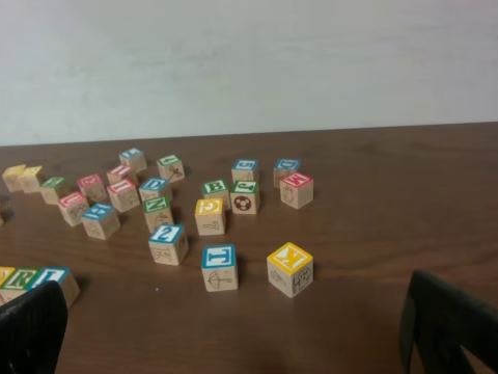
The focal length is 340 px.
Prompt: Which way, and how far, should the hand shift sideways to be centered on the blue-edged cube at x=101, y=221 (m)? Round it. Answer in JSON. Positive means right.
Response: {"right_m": -0.15}

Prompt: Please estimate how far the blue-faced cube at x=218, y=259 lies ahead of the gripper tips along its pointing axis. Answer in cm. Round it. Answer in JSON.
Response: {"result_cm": 18}

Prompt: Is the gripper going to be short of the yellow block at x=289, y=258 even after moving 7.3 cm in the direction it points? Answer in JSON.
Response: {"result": true}

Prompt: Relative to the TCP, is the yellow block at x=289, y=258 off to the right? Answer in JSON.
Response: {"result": true}

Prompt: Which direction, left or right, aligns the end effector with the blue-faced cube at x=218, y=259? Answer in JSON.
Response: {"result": "left"}

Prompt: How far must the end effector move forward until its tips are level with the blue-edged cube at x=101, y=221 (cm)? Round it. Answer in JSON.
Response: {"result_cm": 27}

